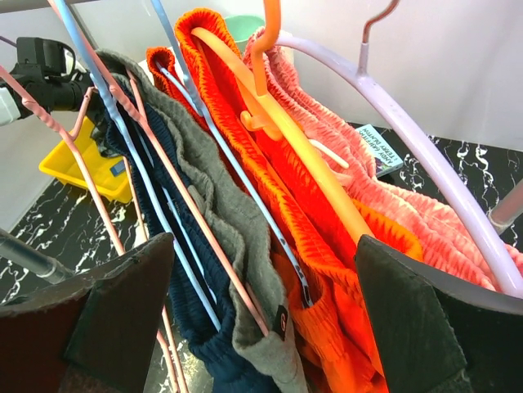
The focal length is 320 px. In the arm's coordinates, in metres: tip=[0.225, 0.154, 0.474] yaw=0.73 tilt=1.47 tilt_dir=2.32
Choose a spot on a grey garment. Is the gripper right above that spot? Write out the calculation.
Grey garment: at (237, 246)
Spot straight below the gripper: (275, 288)
Error right in the picture ≈ -0.032 m
Error up in the picture ≈ 0.044 m
Picture right, in the arm's axes = (cos(yaw), sin(yaw)) = (cos(0.73), sin(0.73)) = (0.745, 0.667)
Picture up, in the arm's axes = (-sin(yaw), cos(yaw)) = (-0.667, 0.745)
Move = error right × picture right + error up × picture up = -0.032 × (0.745, 0.667) + 0.044 × (-0.667, 0.745) = (-0.053, 0.011) m
Target = tip + move = (0.225, 0.154) + (-0.053, 0.011) = (0.172, 0.165) m
Distance to move = √((-0.053)² + 0.011²) = 0.054 m
Lined up (within 0.02 m)? 0.054 ≥ 0.02, so no
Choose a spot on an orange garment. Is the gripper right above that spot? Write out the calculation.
Orange garment: at (310, 246)
Spot straight below the gripper: (275, 288)
Error right in the picture ≈ 0.023 m
Error up in the picture ≈ 0.014 m
Picture right, in the arm's axes = (cos(yaw), sin(yaw)) = (cos(0.73), sin(0.73)) = (0.745, 0.667)
Picture up, in the arm's axes = (-sin(yaw), cos(yaw)) = (-0.667, 0.745)
Move = error right × picture right + error up × picture up = 0.023 × (0.745, 0.667) + 0.014 × (-0.667, 0.745) = (0.008, 0.026) m
Target = tip + move = (0.225, 0.154) + (0.008, 0.026) = (0.233, 0.180) m
Distance to move = √(0.008² + 0.026²) = 0.027 m
Lined up (within 0.02 m)? 0.027 ≥ 0.02, so no
